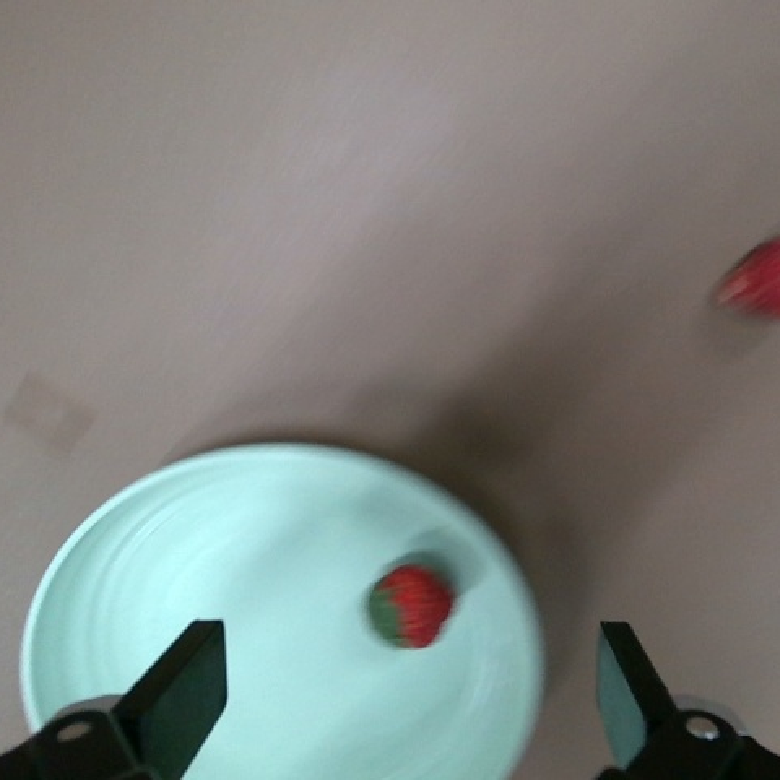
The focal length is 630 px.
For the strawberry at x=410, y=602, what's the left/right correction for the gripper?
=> Left 0.6 cm
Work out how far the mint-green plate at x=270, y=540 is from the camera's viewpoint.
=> 25.7 cm
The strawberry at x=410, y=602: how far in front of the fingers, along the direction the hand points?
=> 6.4 cm
